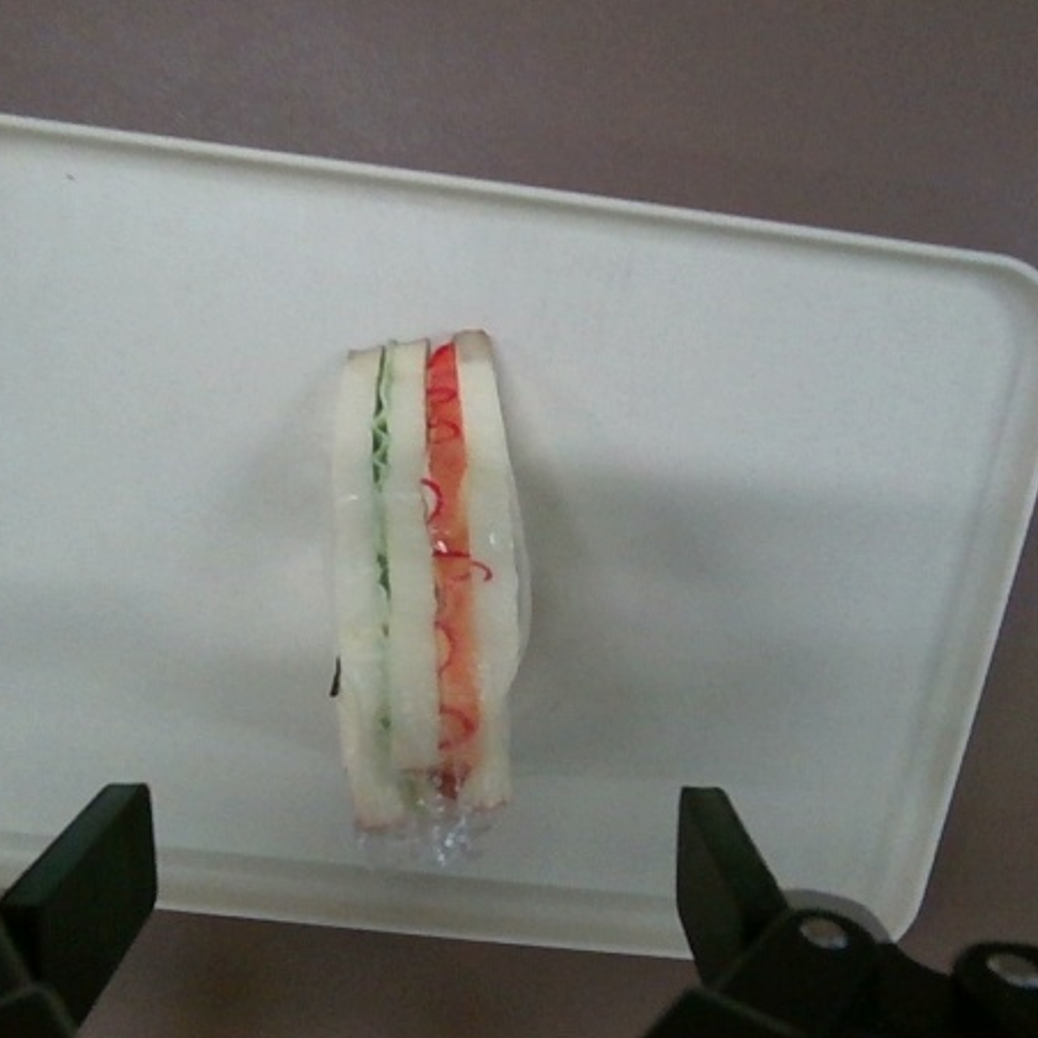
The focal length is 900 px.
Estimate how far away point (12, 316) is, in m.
0.28
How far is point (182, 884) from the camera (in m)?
0.33
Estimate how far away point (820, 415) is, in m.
0.29
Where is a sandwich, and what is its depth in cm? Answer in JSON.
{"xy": [424, 583], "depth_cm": 23.6}
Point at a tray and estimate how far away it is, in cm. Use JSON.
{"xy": [783, 477], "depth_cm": 29.9}
